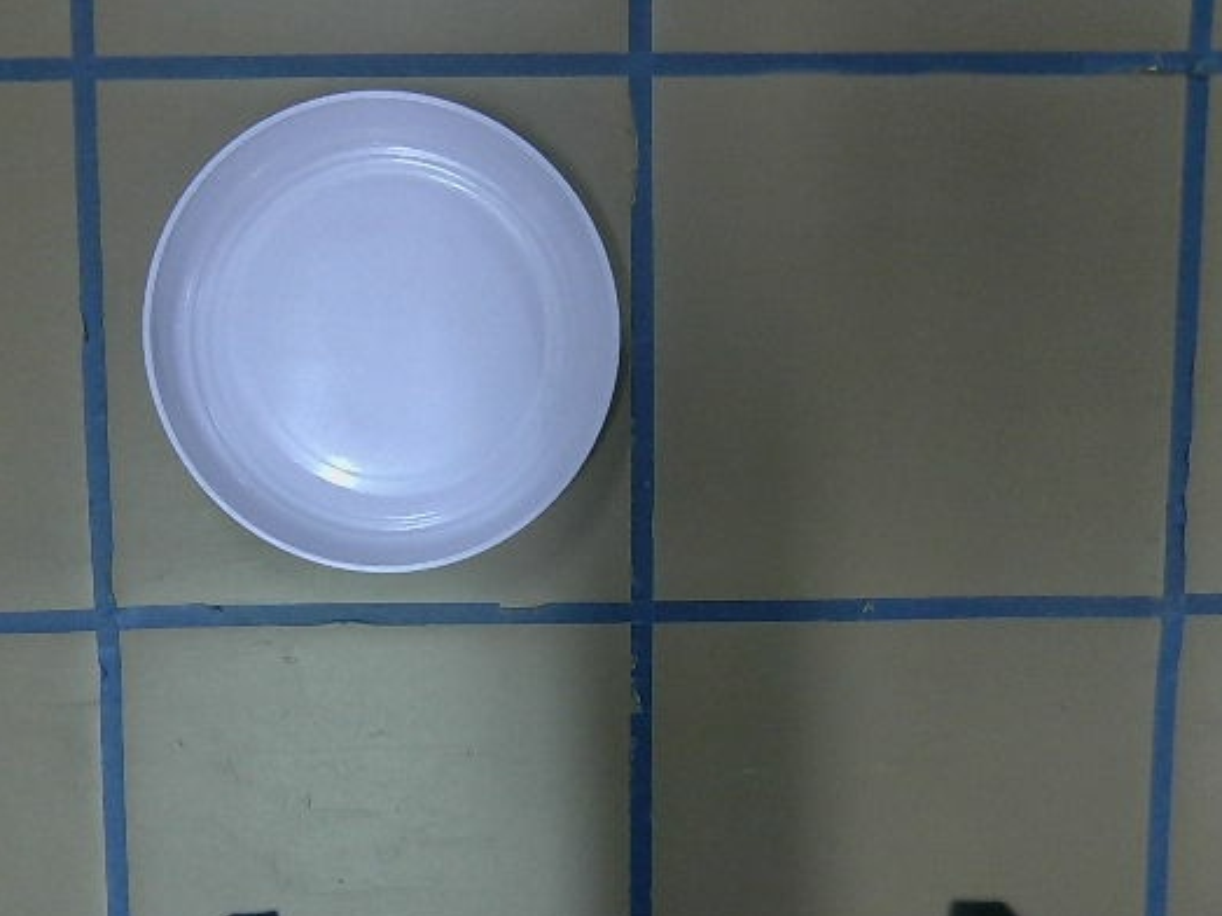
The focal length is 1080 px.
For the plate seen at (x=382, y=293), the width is 8in.
